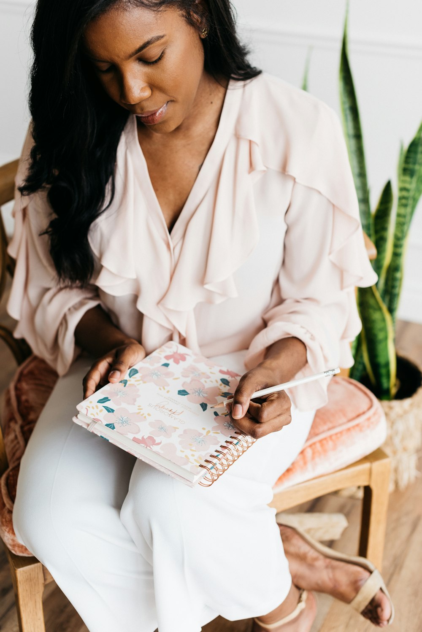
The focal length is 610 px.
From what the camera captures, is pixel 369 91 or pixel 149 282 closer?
pixel 149 282

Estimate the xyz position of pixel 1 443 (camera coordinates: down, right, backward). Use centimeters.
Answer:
(25, -42, -120)

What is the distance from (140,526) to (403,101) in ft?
5.77

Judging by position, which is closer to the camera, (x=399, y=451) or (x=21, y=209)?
(x=21, y=209)

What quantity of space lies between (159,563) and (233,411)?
29 centimetres

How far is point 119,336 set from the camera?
1269mm

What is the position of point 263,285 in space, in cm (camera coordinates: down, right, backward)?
(-6, 11, -127)

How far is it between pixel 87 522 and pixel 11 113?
2.35m

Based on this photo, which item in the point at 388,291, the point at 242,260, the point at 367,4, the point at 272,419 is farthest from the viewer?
the point at 367,4

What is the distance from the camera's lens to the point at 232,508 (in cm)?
102

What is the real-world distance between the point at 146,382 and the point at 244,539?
0.32 m

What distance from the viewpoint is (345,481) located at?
1.28 m

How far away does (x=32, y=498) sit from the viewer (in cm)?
107

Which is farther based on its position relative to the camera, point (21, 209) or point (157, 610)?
point (21, 209)

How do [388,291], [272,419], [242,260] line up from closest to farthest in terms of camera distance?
[272,419] → [242,260] → [388,291]

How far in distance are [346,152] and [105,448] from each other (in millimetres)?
740

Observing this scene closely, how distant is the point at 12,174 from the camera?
1.39 metres

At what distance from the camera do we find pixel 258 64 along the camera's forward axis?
2.22m

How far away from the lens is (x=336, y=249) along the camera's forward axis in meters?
1.21

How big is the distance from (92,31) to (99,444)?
28.1 inches

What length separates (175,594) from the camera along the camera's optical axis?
40.4 inches

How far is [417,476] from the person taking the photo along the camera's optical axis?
6.01 feet

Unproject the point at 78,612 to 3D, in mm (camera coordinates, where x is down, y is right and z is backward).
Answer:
(528, -236, -1082)
